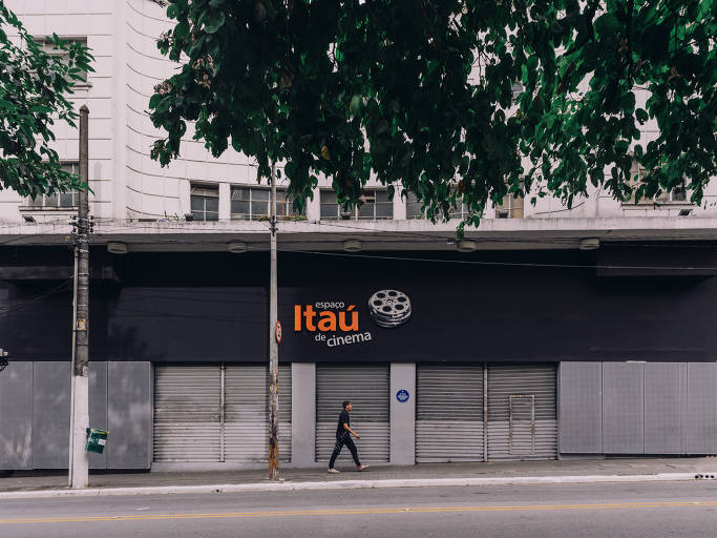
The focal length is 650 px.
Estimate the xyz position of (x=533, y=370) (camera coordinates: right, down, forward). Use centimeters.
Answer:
(444, 257, 1656)

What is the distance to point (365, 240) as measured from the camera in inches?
642

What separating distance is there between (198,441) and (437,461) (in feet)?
19.7

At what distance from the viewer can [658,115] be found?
6.90m

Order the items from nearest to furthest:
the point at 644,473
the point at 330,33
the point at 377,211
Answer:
the point at 330,33 → the point at 644,473 → the point at 377,211

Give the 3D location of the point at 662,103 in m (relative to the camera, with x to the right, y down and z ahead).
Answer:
(3.13, -1.70, 6.73)

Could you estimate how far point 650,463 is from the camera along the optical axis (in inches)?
605

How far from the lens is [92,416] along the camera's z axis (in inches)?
639

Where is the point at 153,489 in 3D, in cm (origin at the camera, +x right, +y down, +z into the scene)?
(-420, 451, 1334)

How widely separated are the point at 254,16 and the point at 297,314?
11.9 meters

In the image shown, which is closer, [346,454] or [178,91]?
[178,91]

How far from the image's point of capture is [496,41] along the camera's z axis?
6.80 m

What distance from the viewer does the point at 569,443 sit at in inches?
634

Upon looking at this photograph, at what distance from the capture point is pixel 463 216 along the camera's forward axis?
16274 millimetres

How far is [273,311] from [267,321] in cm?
235

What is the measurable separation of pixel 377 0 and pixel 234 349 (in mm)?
12052

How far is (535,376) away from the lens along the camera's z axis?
1654cm

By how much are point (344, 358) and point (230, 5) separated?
12171 mm

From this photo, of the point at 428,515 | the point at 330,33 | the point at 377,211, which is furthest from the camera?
the point at 377,211

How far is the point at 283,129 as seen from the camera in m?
6.45

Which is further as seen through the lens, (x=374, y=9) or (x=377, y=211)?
(x=377, y=211)

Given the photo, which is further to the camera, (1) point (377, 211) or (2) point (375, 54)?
(1) point (377, 211)

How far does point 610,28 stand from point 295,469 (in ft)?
43.8
